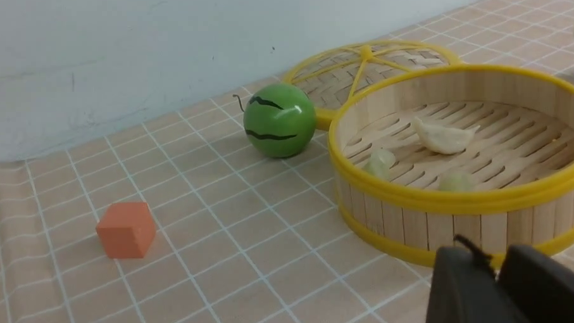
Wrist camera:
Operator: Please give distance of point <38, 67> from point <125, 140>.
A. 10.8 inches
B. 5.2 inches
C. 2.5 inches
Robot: B
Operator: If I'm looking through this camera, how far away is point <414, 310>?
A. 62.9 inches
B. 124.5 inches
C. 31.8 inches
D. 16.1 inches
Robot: D
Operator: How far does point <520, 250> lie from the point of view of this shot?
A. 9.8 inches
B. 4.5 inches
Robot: B
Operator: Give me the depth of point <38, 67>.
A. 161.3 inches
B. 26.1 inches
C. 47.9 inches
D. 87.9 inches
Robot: B
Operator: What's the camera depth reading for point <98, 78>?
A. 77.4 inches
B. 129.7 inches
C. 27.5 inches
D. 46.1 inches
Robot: C
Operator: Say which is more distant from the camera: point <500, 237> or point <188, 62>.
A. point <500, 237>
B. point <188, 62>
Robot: B
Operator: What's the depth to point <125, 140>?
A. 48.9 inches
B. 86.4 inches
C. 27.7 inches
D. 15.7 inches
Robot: C
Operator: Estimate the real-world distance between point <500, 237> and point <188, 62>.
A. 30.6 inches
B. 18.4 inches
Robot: B
